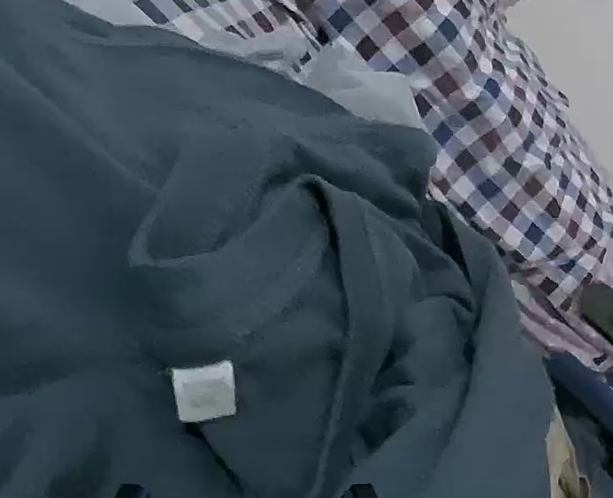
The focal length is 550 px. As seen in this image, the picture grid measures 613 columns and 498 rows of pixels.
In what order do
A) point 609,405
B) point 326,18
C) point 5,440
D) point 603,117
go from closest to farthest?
point 5,440, point 609,405, point 326,18, point 603,117

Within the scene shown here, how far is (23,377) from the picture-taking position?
0.372 ft

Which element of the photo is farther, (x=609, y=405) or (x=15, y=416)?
(x=609, y=405)

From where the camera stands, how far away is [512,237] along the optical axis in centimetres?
71.9

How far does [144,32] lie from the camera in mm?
188

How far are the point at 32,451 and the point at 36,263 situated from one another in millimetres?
45

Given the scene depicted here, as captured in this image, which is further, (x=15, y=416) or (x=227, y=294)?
(x=227, y=294)

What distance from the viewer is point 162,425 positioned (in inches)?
5.22

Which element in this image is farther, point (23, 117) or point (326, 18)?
point (326, 18)

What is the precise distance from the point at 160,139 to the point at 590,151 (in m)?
0.94

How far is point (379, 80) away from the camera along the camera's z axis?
0.33 m

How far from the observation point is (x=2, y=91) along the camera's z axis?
0.409 feet

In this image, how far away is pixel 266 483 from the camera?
14.2 cm

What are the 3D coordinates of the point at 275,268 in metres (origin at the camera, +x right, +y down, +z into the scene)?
(-0.009, 0.006, 0.155)

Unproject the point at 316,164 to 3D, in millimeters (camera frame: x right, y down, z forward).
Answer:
(4, -30, 193)

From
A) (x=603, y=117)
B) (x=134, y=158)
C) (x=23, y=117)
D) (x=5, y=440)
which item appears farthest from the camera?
(x=603, y=117)

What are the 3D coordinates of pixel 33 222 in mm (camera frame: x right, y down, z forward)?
(-66, -9, 122)

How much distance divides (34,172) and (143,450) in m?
0.08

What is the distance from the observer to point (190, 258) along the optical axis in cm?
13.8

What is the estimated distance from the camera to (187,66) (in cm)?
18.7

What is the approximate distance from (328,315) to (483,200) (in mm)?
595

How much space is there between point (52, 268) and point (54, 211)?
15 mm

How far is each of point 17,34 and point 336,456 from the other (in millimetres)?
166
